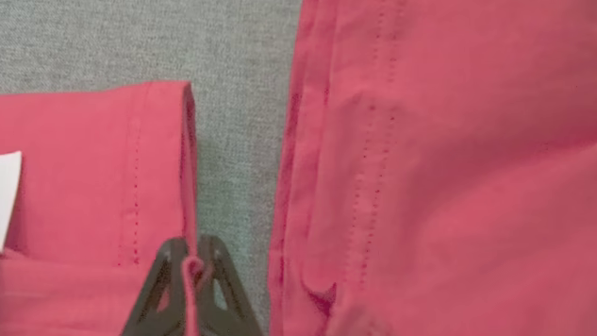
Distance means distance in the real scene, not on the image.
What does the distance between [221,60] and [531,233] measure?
0.114 m

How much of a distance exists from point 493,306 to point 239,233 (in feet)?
0.235

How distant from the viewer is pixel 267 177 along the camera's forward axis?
159 mm

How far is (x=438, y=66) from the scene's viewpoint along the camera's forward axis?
0.140 metres

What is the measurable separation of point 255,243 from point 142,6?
0.109 metres

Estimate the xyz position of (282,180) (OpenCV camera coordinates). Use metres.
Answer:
(-0.005, 0.004, 0.141)

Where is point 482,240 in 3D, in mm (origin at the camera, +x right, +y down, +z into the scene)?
(48, 20, 136)

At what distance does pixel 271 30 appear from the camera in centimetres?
18.9

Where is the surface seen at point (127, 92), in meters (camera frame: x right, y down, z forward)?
(-0.049, -0.022, 0.130)

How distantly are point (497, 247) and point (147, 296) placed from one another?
9.6 centimetres

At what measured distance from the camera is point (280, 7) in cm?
19.6

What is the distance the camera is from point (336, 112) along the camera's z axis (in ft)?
0.435

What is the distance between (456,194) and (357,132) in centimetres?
3.3

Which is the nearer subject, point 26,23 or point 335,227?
point 335,227

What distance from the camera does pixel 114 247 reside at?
0.107m

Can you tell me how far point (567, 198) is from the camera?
0.446 feet

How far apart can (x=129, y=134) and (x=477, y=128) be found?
0.093 m

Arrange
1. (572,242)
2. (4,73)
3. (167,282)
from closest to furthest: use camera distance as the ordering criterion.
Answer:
1. (167,282)
2. (572,242)
3. (4,73)

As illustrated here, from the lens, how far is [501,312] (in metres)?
0.127

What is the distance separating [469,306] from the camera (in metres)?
0.130

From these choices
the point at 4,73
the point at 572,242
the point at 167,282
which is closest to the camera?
the point at 167,282

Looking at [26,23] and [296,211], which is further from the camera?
[26,23]
